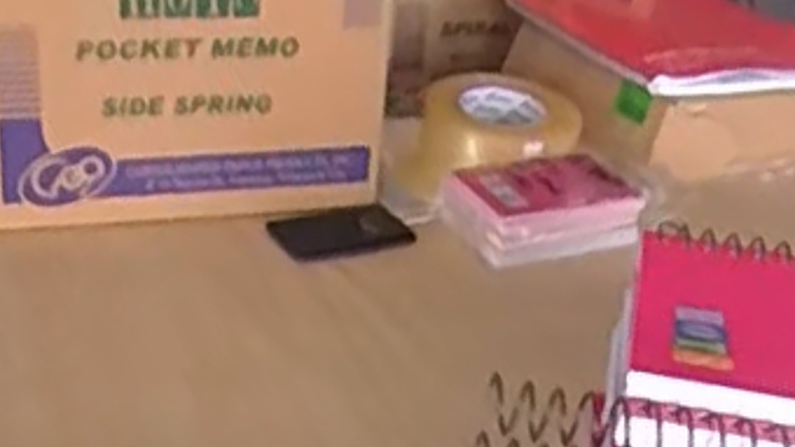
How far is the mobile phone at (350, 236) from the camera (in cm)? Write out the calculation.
Opposite edges: (276, 245), (408, 224)
Real size across the view ≈ 10.4 cm
Size in pixels = sqrt((408 - 276)^2 + (245 - 224)^2) = 134 px
Focal length ≈ 1310 px
Depth = focal length * real size / size in pixels = 1310 * 10.4 / 134 = 101.7 cm
